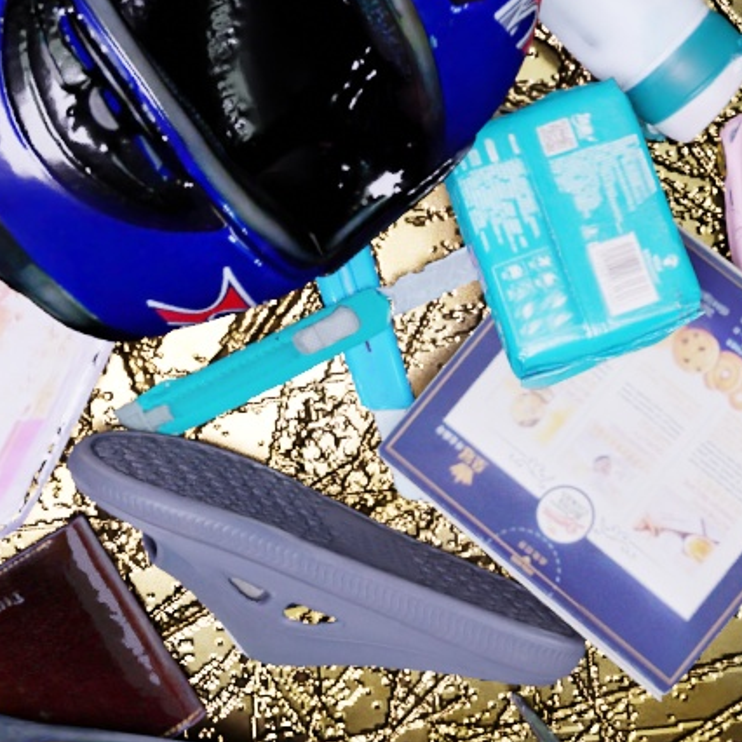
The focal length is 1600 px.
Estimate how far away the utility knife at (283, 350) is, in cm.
79.3
